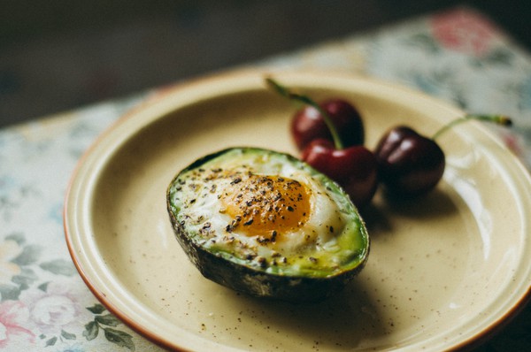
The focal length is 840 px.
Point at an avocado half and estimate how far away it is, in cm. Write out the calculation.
Location: (265, 225)
Opposite edges: (168, 187), (365, 263)
Span in the image = √((365 − 168)² + (263 − 187)²) = 211 px
Actual span ≈ 9.0 cm
Distance from the camera = focal length × actual span / span in the image = 840 × 9.0 / 211 = 35.8 cm
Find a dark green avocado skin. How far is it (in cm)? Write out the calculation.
Location: (255, 275)
Opposite edges: (173, 229), (324, 298)
Span in the image = √((324 − 173)² + (298 − 229)²) = 166 px
Actual span ≈ 6.8 cm
Distance from the camera = focal length × actual span / span in the image = 840 × 6.8 / 166 = 34.4 cm
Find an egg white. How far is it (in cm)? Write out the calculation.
Location: (291, 241)
Opposite edges: (187, 206), (344, 220)
Span in the image = √((344 − 187)² + (220 − 206)²) = 158 px
Actual span ≈ 6.8 cm
Distance from the camera = focal length × actual span / span in the image = 840 × 6.8 / 158 = 36.2 cm
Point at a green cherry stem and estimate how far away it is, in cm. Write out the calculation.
Location: (477, 118)
Opposite edges: (433, 135), (509, 118)
Span in the image = √((509 − 433)² + (135 − 118)²) = 78 px
Actual span ≈ 3.8 cm
Distance from the camera = focal length × actual span / span in the image = 840 × 3.8 / 78 = 40.9 cm
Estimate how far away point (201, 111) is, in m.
0.47
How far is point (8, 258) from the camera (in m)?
0.40
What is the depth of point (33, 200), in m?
0.44
